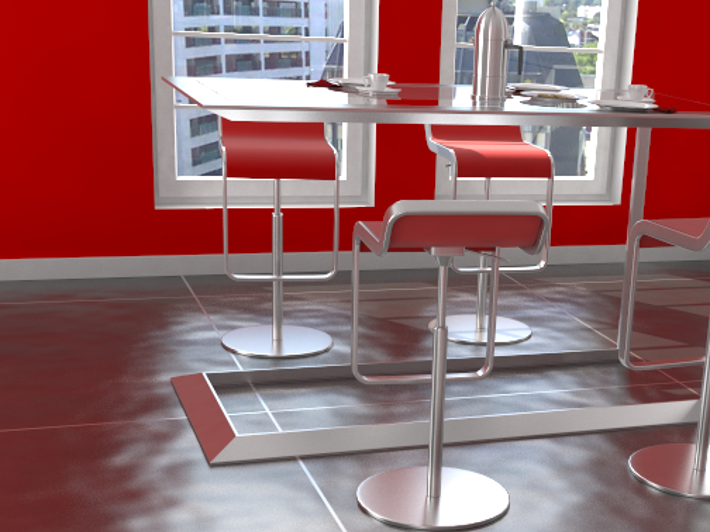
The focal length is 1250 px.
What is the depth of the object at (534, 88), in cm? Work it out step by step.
Opposite edges: (506, 90), (570, 89)
Physical span ≈ 21.5 cm
Apparent span = √((570 − 506)² + (90 − 89)²) = 64 px
Distance = focal length × physical span ÷ apparent span = 1250 × 21.5 ÷ 64 = 419.9 cm
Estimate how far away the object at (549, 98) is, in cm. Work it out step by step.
Opposite edges: (523, 98), (586, 98)
Physical span ≈ 19.9 cm
Apparent span = 586 − 523 = 63 px
Distance = focal length × physical span ÷ apparent span = 1250 × 19.9 ÷ 63 = 394.8 cm
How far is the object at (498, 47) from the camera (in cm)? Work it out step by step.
Opposite edges: (493, 3), (489, 107)
Physical span ≈ 31.9 cm
Apparent span = √((493 − 489)² + (107 − 3)²) = 104 px
Distance = focal length × physical span ÷ apparent span = 1250 × 31.9 ÷ 104 = 383.4 cm
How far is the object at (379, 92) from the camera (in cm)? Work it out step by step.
Opposite edges: (357, 91), (400, 92)
Physical span ≈ 13.1 cm
Apparent span = √((400 − 357)² + (92 − 91)²) = 43 px
Distance = focal length × physical span ÷ apparent span = 1250 × 13.1 ÷ 43 = 380.8 cm
